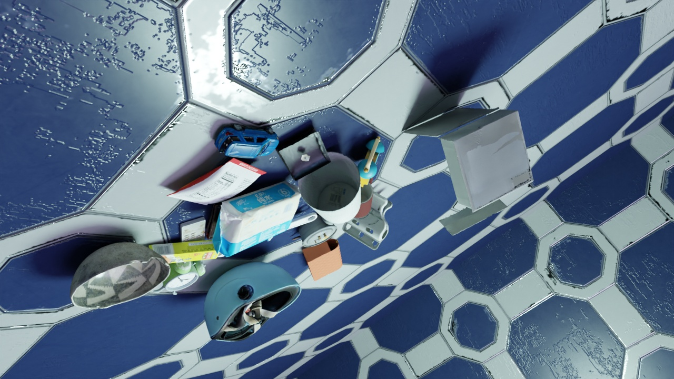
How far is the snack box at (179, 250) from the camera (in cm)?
103.6
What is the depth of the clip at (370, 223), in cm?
134.7
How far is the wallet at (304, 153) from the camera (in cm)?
97.1
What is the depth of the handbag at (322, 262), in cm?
149.2
